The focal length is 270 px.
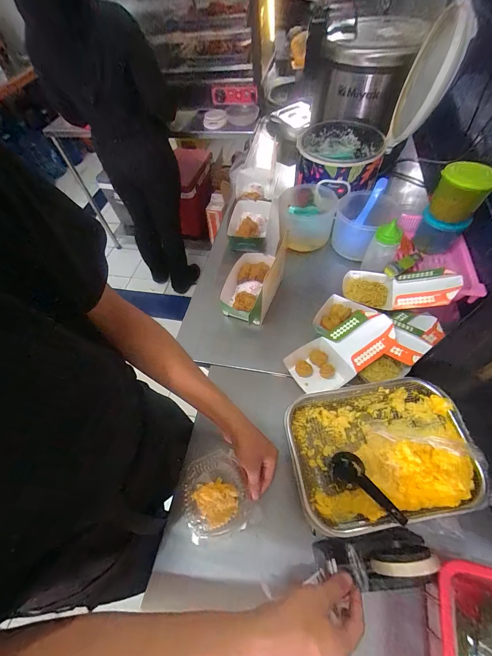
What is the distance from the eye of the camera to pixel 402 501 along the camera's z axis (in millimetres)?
423

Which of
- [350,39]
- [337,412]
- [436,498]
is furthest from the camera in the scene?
[350,39]

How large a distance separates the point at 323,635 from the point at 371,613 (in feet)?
0.858

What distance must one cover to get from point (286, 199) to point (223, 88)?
73.0 cm

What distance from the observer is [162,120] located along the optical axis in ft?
3.790

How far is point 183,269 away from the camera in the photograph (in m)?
1.714

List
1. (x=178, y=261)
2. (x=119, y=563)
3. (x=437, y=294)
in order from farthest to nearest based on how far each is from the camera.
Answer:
1. (x=178, y=261)
2. (x=437, y=294)
3. (x=119, y=563)

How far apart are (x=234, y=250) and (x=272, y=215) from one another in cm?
28.4

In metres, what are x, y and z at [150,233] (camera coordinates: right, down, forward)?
(-0.563, -0.555, 1.609)

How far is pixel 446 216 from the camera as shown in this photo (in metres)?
0.717

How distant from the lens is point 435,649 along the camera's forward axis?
1.225 ft

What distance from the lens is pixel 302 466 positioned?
48.2 centimetres

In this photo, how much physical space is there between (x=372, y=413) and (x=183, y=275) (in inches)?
57.26

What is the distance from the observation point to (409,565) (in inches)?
14.18

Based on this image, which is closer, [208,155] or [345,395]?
[345,395]

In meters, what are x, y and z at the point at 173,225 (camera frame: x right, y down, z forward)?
(-0.404, -0.577, 1.532)

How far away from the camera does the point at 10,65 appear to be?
173.3cm

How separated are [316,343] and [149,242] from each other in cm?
137.6

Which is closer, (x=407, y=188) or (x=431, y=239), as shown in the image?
(x=431, y=239)

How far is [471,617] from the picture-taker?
0.384m

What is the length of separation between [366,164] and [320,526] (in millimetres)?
845

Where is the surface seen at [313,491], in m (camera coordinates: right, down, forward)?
(0.115, 0.278, 0.463)

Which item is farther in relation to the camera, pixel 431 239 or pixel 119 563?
pixel 431 239
